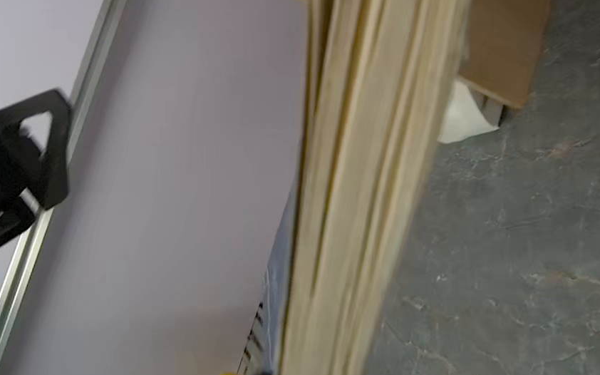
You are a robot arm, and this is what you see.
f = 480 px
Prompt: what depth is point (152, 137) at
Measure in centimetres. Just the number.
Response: 72.6

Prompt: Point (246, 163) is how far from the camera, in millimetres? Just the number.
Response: 789

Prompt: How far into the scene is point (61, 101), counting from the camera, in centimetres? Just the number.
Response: 25.5

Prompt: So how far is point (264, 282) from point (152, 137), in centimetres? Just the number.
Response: 29.8

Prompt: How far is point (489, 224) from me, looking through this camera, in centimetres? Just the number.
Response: 46.7

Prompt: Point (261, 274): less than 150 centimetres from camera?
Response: yep

